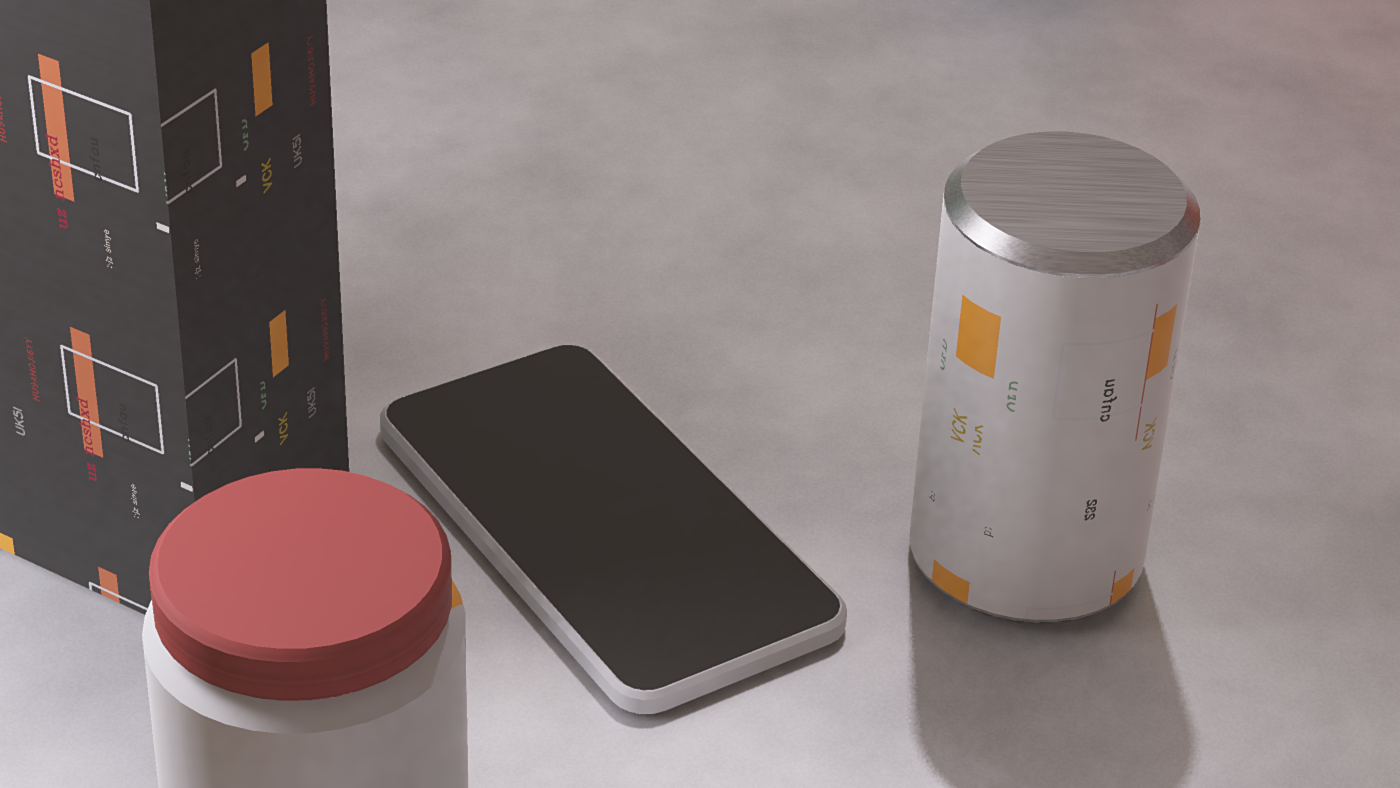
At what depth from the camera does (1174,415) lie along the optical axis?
0.862m

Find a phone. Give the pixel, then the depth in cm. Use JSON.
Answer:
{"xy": [612, 528], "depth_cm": 79.6}

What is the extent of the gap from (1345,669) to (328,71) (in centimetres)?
31.4

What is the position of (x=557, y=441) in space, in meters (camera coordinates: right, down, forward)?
(-0.041, 0.014, 0.828)

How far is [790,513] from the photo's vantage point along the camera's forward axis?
818mm

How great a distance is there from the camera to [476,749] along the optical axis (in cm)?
73.5

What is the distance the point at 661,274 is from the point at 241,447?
0.679ft

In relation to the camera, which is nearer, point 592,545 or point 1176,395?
point 592,545

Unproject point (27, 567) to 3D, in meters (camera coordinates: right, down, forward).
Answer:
(-0.185, 0.048, 0.787)

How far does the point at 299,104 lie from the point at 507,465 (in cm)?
14.6

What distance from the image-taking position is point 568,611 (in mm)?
767

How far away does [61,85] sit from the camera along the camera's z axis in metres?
0.679

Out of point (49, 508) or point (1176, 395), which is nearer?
point (49, 508)

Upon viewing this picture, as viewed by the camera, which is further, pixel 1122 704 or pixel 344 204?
pixel 344 204

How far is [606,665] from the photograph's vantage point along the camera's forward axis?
29.55 inches

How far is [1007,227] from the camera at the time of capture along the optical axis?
71.8cm

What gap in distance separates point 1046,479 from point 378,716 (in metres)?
0.211

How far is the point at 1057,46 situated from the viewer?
3.421ft
